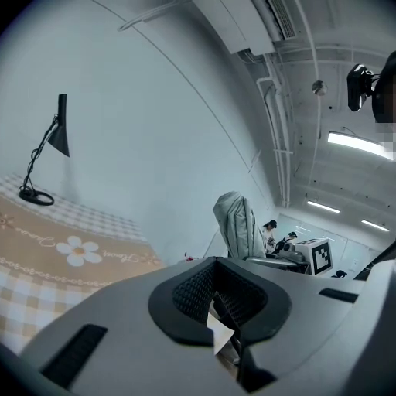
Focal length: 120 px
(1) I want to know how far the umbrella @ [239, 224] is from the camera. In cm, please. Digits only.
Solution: 19.5
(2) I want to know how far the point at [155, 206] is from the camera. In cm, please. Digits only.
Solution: 113.8
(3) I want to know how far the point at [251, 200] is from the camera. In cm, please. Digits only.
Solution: 252.2
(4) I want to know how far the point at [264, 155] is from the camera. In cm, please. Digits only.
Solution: 242.4
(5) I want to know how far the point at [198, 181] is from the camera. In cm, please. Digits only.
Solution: 141.8
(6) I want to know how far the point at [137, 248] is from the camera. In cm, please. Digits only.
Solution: 60.3
